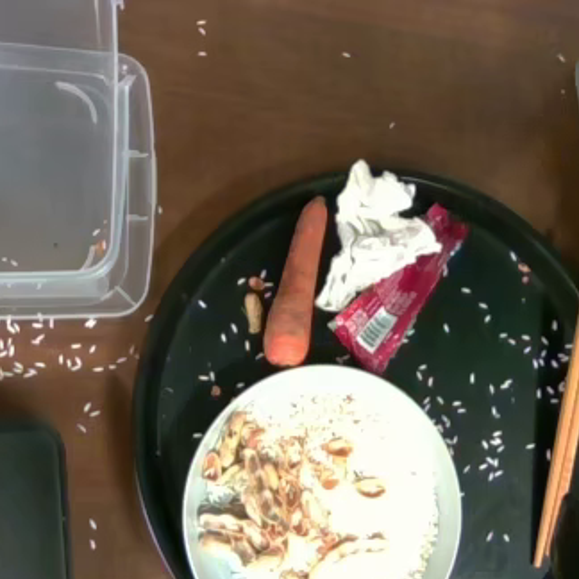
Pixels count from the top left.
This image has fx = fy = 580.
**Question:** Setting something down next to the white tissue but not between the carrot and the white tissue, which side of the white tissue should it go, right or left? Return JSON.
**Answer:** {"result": "right"}

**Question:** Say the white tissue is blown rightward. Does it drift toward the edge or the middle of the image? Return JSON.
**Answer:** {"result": "the edge"}

